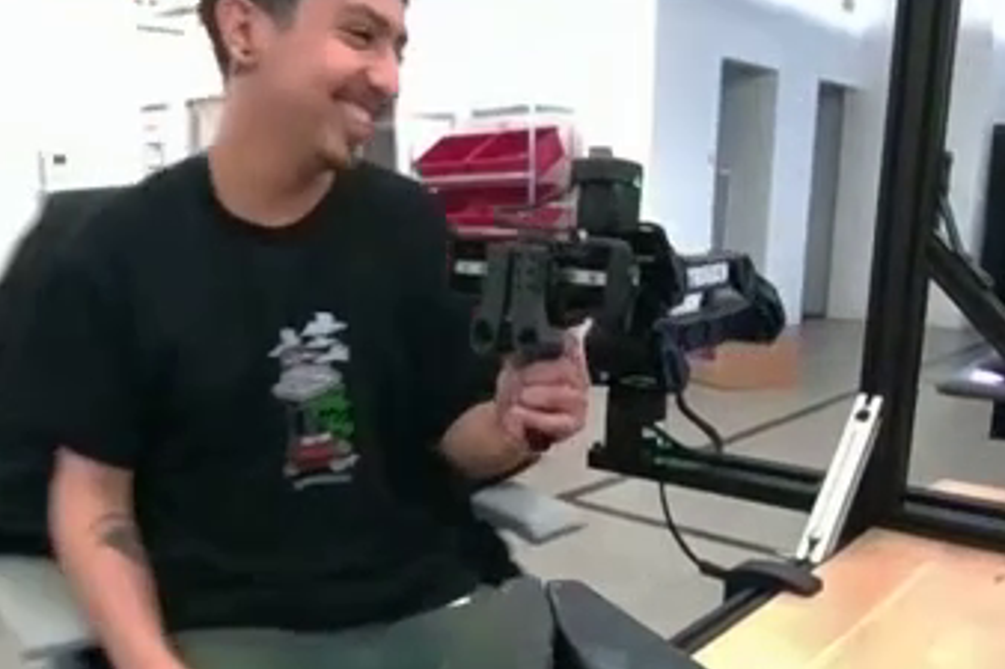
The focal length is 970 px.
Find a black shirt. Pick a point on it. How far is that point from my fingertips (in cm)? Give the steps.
Where the fingertips would meet: at (560, 616), depth ≈ 10.9 cm
Black shirt: at (248, 367), depth ≈ 76.5 cm
Forward = object depth - fingertip depth = 76.5 - 10.9 = 65.6 cm
Right of the fingertips ≈ -18.2 cm
Down from the fingertips ≈ -8.5 cm
Total distance = sqrt(forward^2 + right^2 + down^2) = sqrt(65.6^2 + (-18.2)^2 + (-8.5)^2) = 68.6 cm
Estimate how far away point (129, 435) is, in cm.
76.4
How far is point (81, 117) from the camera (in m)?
2.572
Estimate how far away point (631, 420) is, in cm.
95.1
